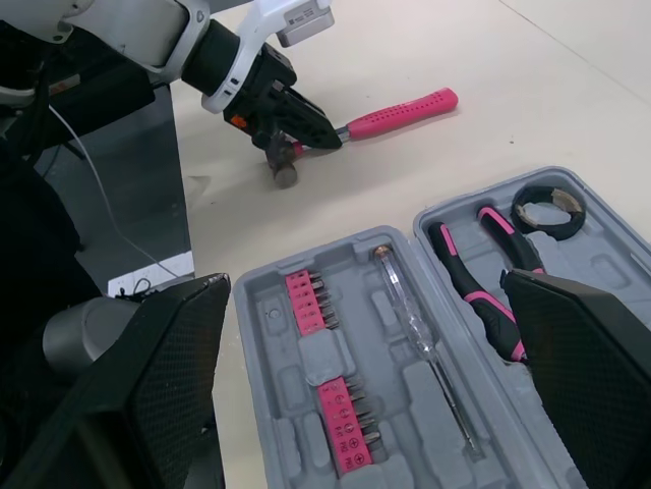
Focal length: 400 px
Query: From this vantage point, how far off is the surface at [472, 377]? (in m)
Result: Looks like 0.215 m.
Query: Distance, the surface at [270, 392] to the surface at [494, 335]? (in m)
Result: The distance is about 0.133 m.
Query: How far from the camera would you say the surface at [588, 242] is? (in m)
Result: About 0.255 m from the camera.
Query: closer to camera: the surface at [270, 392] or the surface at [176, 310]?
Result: The nearer one is the surface at [176, 310].
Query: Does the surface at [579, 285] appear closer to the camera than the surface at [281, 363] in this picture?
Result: Yes.
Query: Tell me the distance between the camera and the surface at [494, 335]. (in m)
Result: 0.227 m or so.
